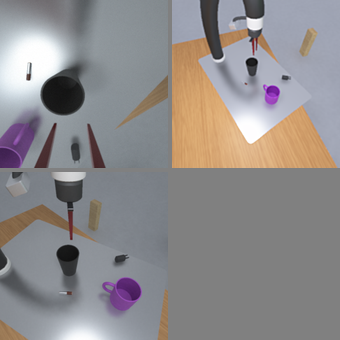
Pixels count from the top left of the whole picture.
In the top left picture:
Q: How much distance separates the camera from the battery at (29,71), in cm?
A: Roughly 29.3 cm from the viewpoint.
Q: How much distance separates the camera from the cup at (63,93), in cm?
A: Roughly 29.0 cm from the viewpoint.
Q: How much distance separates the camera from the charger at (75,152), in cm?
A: Roughly 34.4 cm from the viewpoint.
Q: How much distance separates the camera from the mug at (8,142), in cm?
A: Roughly 27.6 cm from the viewpoint.
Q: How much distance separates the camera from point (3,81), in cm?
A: Roughly 30.7 cm from the viewpoint.
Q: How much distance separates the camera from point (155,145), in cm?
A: Roughly 157.3 cm from the viewpoint.
